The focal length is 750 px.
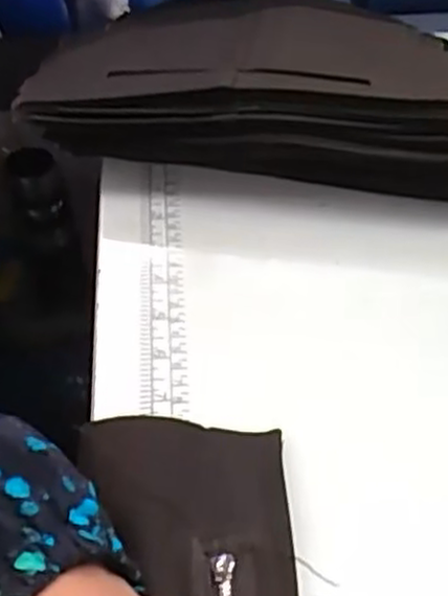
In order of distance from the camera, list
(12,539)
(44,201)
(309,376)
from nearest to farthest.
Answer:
(12,539), (309,376), (44,201)

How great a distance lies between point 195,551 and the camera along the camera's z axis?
0.313m

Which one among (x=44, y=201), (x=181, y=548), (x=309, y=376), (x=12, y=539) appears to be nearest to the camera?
(x=12, y=539)

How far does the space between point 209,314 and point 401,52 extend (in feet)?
0.770

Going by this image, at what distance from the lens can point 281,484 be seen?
32.5 cm

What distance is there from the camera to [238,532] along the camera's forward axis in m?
0.313

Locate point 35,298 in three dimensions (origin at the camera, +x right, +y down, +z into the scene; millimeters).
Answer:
(-251, 0, 1044)

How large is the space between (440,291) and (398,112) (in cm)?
10.4

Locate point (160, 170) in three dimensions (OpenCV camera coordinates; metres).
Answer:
(-0.038, -0.079, 0.470)

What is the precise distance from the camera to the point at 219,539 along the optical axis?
313 millimetres

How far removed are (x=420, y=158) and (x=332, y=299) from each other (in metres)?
0.095

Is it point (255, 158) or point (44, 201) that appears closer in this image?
point (255, 158)

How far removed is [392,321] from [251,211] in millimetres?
113

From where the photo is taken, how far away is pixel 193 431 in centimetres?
34.9

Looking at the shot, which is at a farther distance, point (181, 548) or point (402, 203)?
point (402, 203)

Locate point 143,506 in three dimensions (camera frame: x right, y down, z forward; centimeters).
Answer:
(-3.3, 8.7, 32.3)

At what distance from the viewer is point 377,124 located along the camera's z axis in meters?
0.416

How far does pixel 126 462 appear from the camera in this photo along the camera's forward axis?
334mm

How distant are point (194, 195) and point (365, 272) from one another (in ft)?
0.393

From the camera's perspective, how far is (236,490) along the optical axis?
1.066ft

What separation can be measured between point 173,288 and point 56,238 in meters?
0.624

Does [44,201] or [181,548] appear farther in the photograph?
[44,201]

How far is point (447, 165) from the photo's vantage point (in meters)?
0.415
